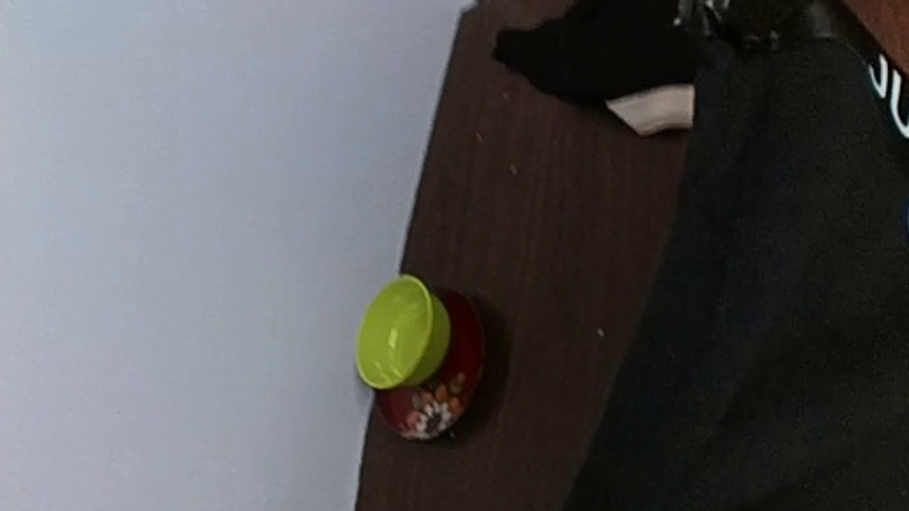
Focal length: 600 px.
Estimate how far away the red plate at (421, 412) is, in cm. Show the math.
Real span: about 14.9 cm
Edge pixels: (401, 433), (475, 306)
Span in the image = sqrt((475 - 401)^2 + (433 - 306)^2) = 147 px
Depth = focal length * real span / span in the image = 600 * 14.9 / 147 = 60.8 cm
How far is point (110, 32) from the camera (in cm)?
46.6
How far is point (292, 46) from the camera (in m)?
0.622
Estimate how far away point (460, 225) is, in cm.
65.5
